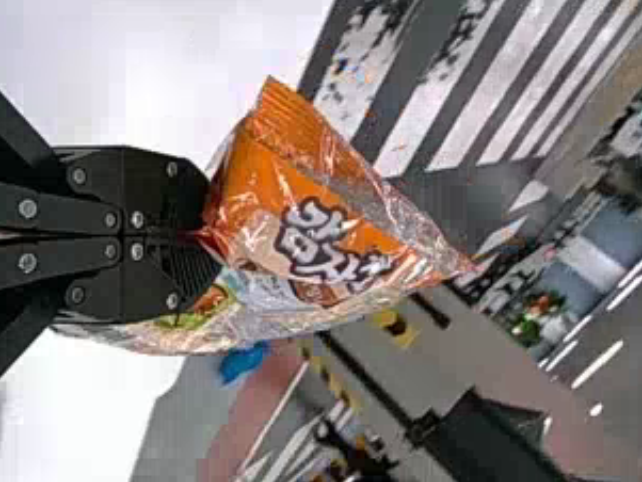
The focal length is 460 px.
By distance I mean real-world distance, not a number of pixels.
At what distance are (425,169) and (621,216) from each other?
37.679 ft

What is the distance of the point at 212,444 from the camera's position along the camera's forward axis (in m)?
4.048

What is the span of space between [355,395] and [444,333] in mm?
659

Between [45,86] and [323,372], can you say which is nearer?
[45,86]

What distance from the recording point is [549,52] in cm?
327.4

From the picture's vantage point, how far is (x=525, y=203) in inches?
272.61

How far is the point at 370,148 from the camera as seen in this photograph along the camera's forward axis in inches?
95.78

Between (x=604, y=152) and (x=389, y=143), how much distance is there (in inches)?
286.78

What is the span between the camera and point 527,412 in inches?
67.39

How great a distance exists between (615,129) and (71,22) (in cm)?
913.5

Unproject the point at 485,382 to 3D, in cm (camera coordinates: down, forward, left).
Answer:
(77.6, 244.5, -89.7)

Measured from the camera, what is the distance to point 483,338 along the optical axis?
279.3 cm

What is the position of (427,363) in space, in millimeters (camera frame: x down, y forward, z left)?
(657, 2432, -573)

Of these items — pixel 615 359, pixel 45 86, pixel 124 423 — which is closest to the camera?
pixel 45 86

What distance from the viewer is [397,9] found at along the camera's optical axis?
5.983 ft

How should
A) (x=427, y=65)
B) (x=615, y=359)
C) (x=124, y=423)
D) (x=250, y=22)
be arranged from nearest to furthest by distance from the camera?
(x=250, y=22), (x=124, y=423), (x=427, y=65), (x=615, y=359)

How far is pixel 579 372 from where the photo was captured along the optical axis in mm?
8004

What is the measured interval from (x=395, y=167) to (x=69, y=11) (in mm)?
2538

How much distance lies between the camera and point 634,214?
11615 mm

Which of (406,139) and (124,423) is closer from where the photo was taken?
(124,423)

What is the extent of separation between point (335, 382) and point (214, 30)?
2.641m

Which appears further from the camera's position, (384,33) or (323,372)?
(323,372)

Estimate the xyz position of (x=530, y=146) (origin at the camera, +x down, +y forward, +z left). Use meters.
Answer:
(-1.034, 4.788, -2.273)
